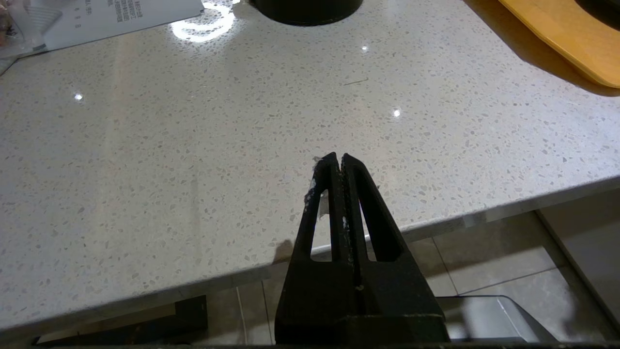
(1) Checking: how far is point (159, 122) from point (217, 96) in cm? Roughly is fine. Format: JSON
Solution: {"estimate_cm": 6}
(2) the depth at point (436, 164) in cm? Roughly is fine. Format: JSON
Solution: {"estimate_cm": 25}
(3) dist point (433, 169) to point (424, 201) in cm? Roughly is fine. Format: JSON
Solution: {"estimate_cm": 3}
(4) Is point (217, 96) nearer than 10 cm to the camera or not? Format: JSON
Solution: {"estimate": false}
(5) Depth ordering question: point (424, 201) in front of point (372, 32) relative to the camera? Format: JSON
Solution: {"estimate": true}
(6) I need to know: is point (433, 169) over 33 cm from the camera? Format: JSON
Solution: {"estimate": false}
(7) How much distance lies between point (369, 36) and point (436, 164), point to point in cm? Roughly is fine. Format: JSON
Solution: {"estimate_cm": 17}
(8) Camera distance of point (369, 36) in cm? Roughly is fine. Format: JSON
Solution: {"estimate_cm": 33}
